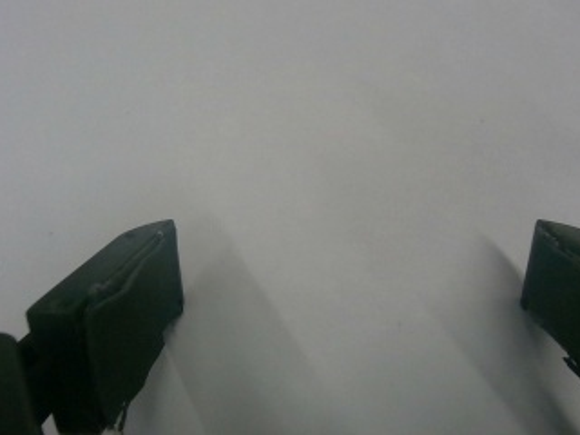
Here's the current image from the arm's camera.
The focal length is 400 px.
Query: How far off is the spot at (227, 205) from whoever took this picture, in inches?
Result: That's 4.7 inches.
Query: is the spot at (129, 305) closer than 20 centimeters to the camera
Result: Yep.
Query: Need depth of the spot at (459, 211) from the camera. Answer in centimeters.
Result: 11.4 centimeters from the camera.
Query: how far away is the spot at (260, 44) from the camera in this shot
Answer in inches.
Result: Roughly 5.8 inches.
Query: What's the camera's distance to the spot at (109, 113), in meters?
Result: I'd estimate 0.137 meters.
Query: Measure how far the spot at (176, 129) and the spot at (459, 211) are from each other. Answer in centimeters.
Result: 9.4 centimeters or so.
